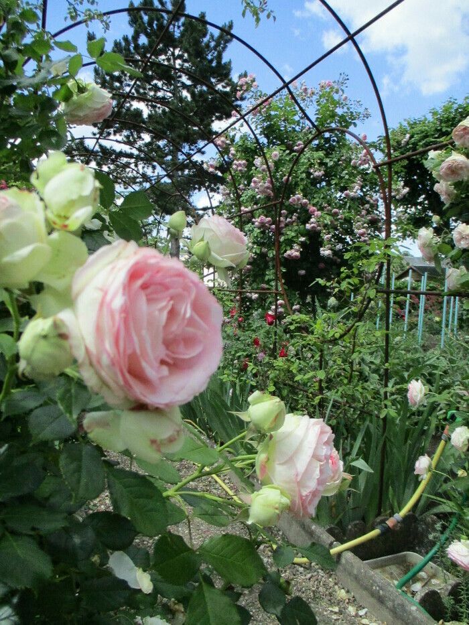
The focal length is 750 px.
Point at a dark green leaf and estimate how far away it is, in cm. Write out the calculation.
Location: (233, 559)
Endpoints: (204, 542), (261, 575)
Size in pixels = √((261 − 204)² + (575 − 542)²) = 66 px
Real size ≈ 5.7 cm
Distance = focal length × real size ÷ size in pixels = 750 × 5.7 ÷ 66 = 64.8 cm
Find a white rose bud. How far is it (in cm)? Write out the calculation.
Location: (66, 191)
Endpoints: (49, 155), (82, 224)
Size in pixels = √((82 − 49)² + (224 − 155)²) = 76 px
Real size ≈ 4.7 cm
Distance = focal length × real size ÷ size in pixels = 750 × 4.7 ÷ 76 = 46.4 cm
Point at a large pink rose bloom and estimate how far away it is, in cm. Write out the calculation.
Location: (143, 327)
Endpoints: (95, 254), (189, 400)
Size in pixels = √((189 − 95)² + (400 − 254)²) = 174 px
Real size ≈ 9.8 cm
Distance = focal length × real size ÷ size in pixels = 750 × 9.8 ÷ 174 = 42.2 cm
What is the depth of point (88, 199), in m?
0.46
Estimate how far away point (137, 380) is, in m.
0.42
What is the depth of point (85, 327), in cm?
41.7
